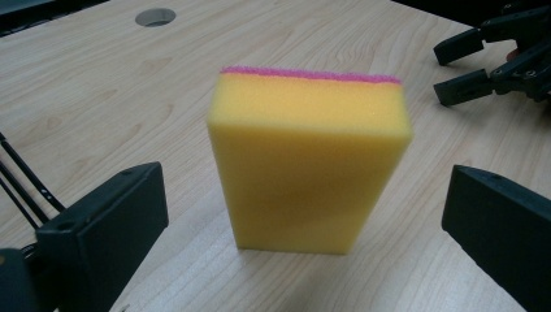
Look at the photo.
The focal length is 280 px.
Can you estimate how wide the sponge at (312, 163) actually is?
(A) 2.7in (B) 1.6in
(A)
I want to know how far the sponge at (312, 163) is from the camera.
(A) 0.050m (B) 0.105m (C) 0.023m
(B)
